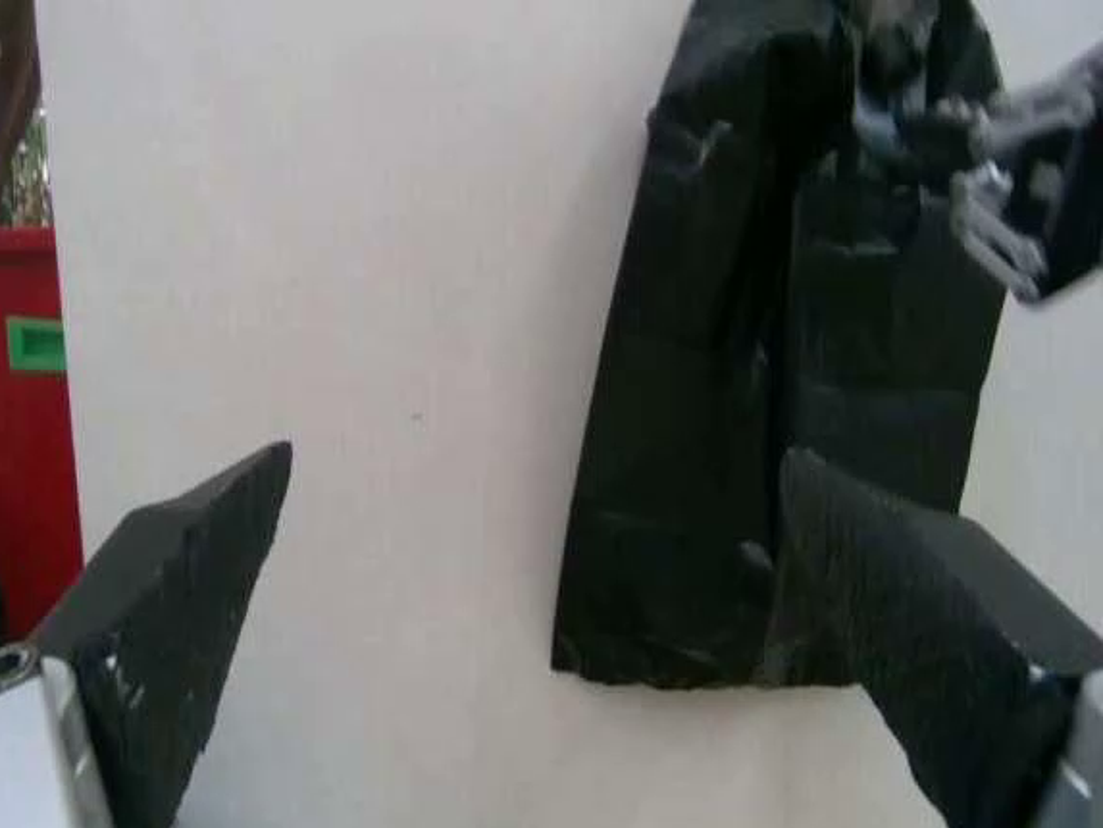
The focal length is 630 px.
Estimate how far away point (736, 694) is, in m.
0.589
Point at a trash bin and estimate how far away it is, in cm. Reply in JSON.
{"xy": [10, 260], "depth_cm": 60.3}
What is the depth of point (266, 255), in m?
0.480
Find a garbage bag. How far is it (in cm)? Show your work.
Pixel: (801, 303)
Edges: (608, 317), (977, 394)
Size in pixels = √((977 − 608)² + (394 − 317)²) = 377 px
Real size ≈ 28.1 cm
Distance = focal length × real size / size in pixels = 630 × 28.1 / 377 = 47.0 cm
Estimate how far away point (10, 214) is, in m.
0.770
